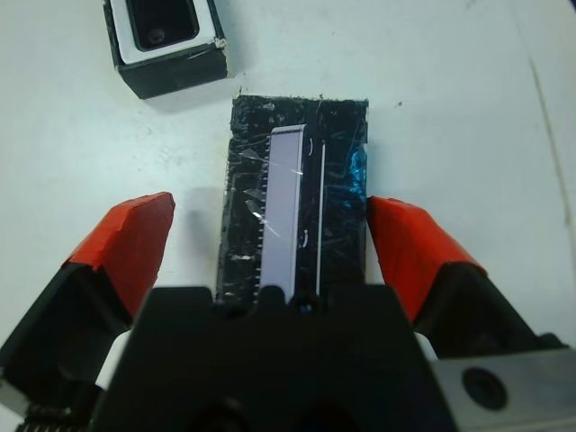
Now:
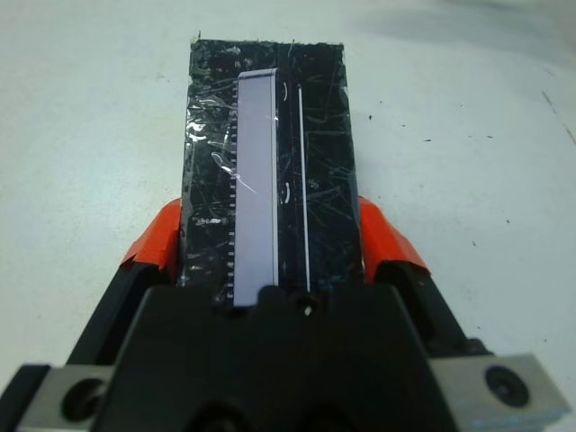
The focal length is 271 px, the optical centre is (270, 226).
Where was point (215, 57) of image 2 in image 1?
moved
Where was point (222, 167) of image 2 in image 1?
moved
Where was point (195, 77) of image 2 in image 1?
moved
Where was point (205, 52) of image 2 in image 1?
moved
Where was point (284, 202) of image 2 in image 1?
moved
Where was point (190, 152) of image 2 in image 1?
moved
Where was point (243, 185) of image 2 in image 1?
moved
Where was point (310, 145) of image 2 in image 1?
moved
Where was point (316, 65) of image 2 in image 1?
moved
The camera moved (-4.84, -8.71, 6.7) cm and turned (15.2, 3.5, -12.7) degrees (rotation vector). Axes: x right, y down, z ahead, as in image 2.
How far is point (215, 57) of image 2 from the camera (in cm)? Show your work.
Match in image 1: it moved, so can't triangulate
Depth: about 11.7 cm
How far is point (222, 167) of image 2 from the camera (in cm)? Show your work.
Match in image 1: it moved, so can't triangulate
Depth: about 10.3 cm
